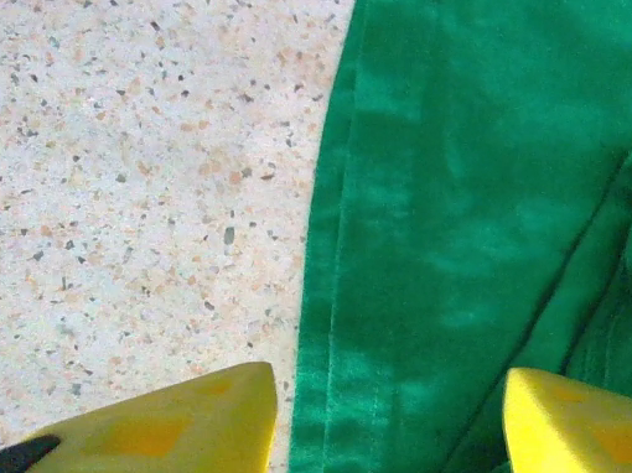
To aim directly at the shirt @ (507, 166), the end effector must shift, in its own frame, up.
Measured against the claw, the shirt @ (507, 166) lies right.
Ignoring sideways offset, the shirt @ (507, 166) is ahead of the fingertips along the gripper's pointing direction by 0.07 m.
